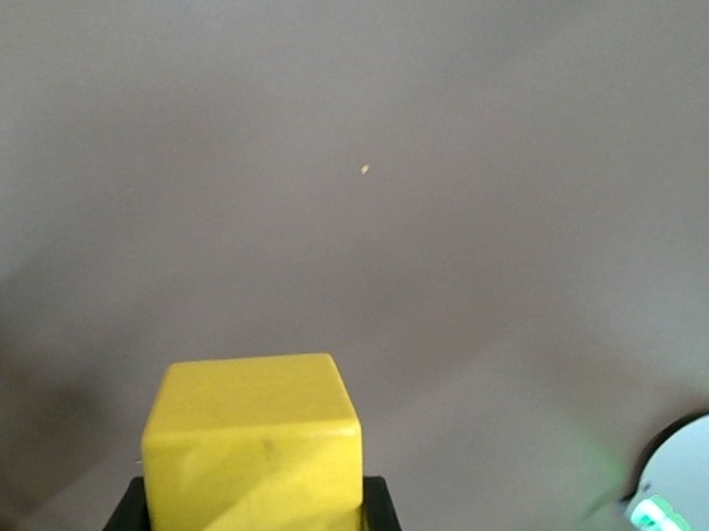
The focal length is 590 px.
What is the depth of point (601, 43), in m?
0.431
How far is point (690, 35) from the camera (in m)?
0.440
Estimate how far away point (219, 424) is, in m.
0.131
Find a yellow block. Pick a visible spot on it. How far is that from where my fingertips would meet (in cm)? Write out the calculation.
Where the fingertips would meet: at (259, 502), depth ≈ 16.4 cm
Yellow block: at (252, 442), depth ≈ 12.8 cm
Ahead = object depth - fingertip depth = 12.8 - 16.4 = -3.6 cm
Right of the fingertips ≈ 0.1 cm
Down from the fingertips ≈ -2.6 cm
Straight-line distance = √(ahead² + right² + down²) = √((-3.6)² + 0.1² + (-2.6)²) = 4.4 cm
